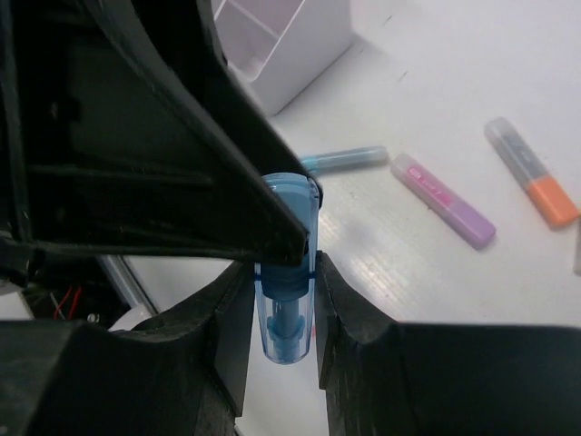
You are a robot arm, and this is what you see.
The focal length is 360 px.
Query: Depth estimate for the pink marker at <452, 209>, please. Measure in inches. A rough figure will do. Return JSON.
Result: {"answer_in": 13}
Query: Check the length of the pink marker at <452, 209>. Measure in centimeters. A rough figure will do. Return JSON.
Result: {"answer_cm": 12}
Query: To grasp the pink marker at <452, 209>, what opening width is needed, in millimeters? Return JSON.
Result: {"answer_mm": 24}
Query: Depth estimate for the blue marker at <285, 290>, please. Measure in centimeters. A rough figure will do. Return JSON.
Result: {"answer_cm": 14}
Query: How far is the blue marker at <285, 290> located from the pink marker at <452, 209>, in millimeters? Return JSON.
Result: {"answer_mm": 247}
